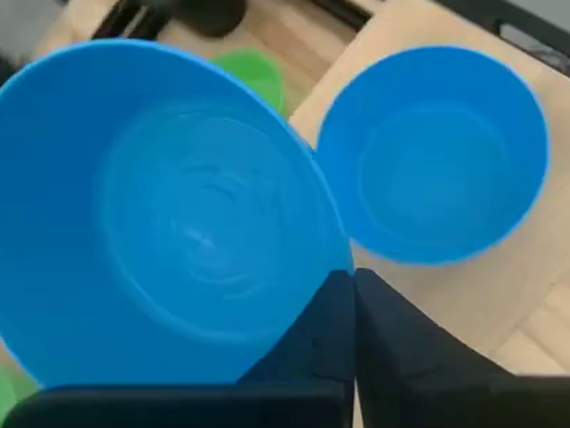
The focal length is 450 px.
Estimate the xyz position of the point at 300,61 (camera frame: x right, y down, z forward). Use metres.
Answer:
(0.017, -0.167, 0.489)

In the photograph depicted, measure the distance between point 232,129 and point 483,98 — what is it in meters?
0.16

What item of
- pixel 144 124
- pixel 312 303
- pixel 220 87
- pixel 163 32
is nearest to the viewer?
pixel 312 303

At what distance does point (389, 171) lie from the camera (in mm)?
266

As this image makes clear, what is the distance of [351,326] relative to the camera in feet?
0.24

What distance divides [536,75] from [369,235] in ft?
0.45

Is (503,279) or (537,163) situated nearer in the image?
(537,163)

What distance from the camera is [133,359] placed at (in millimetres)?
150

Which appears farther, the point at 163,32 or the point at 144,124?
the point at 163,32

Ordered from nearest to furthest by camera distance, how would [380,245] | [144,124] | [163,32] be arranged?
1. [144,124]
2. [380,245]
3. [163,32]

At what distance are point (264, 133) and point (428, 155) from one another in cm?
15.5

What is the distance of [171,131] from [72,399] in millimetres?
118

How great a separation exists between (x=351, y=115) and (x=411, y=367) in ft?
0.67

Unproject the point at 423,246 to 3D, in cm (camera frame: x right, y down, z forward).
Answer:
(7.5, 1.8, 23.8)

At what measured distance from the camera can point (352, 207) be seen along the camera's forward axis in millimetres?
252

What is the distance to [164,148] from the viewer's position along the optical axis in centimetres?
14.8

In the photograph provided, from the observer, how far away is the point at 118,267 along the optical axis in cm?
16.2

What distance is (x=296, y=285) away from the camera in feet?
0.46

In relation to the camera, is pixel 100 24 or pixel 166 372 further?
pixel 100 24

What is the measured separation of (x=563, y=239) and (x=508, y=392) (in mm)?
238

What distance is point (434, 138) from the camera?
0.847 ft

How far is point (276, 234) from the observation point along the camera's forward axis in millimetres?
143

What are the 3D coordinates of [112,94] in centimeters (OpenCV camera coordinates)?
(-4.9, -3.4, 12.9)
